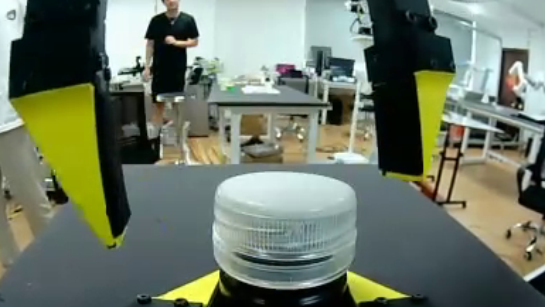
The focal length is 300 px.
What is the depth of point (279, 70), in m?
4.219
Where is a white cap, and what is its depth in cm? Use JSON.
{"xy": [285, 225], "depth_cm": 7.2}
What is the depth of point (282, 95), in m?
1.901
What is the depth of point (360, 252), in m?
0.372
